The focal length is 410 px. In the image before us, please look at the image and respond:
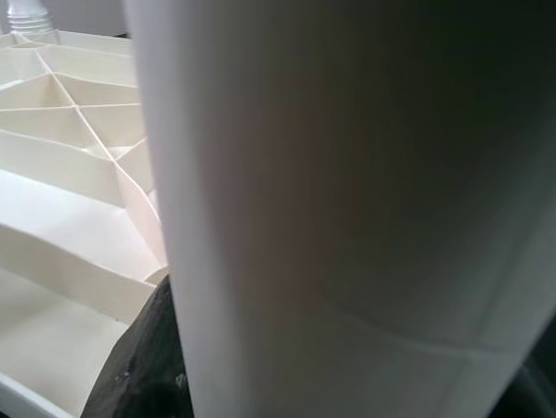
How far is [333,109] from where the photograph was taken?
4.5cm

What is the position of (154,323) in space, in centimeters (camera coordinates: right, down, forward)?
(-2.0, 1.9, 6.4)

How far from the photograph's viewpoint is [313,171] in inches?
1.90

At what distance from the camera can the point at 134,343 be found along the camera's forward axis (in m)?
0.062

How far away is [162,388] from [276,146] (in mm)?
39

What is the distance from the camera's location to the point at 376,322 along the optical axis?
5.5 centimetres

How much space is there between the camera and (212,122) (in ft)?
0.163

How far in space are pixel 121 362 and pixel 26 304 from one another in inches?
5.70

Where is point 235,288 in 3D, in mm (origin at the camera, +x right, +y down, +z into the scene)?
(-6, 11, 57)

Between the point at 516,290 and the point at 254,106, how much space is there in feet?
0.144

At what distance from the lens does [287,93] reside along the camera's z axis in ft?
0.150

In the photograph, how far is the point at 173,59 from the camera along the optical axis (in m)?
0.050

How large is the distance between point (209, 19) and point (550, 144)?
0.140 ft

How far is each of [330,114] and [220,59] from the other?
1.4cm

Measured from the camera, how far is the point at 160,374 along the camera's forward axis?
59 mm

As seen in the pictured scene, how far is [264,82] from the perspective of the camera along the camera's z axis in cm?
4.6

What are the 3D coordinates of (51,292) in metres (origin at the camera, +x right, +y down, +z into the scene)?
(-0.105, 0.038, 0.181)
